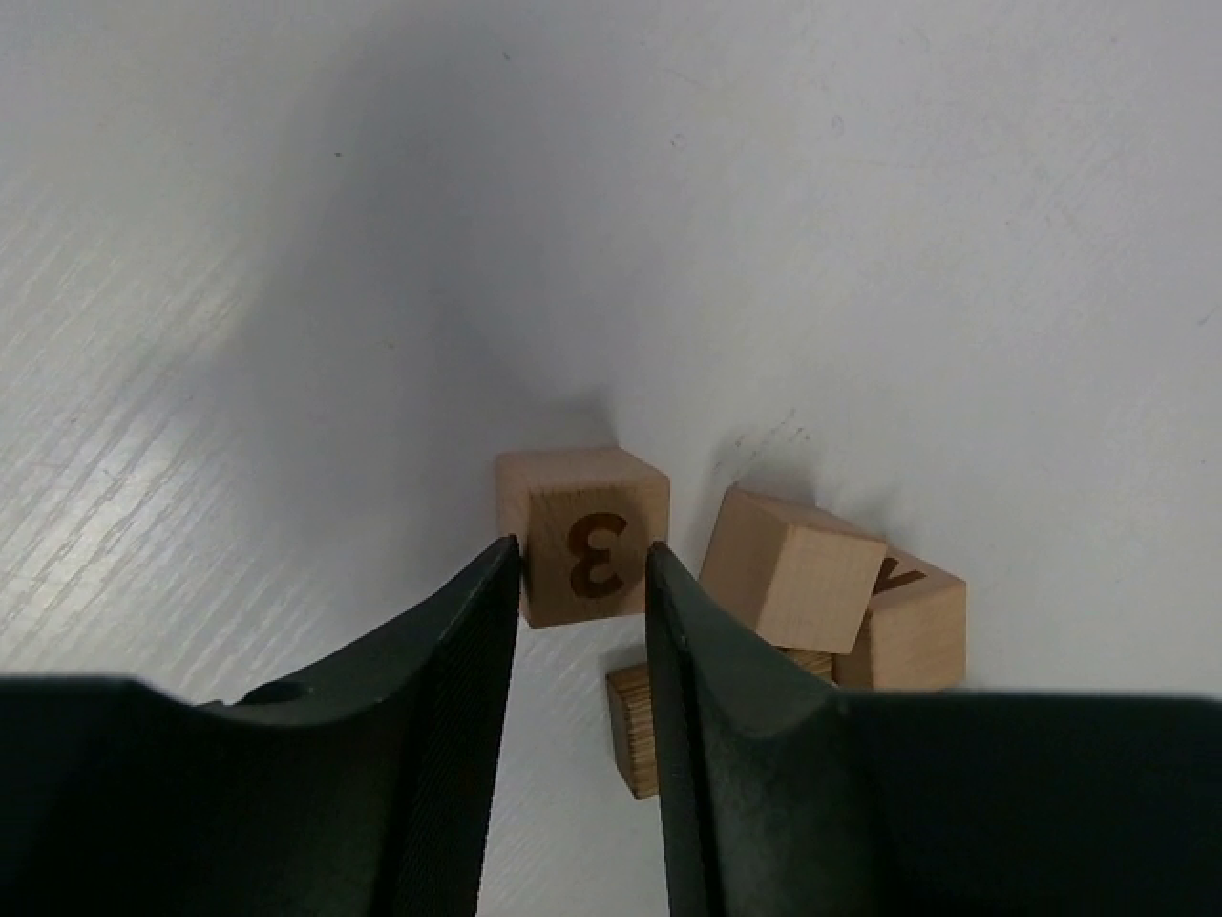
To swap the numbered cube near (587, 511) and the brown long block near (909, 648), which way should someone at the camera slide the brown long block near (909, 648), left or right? left
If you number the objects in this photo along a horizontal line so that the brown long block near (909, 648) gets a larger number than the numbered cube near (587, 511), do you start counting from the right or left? left
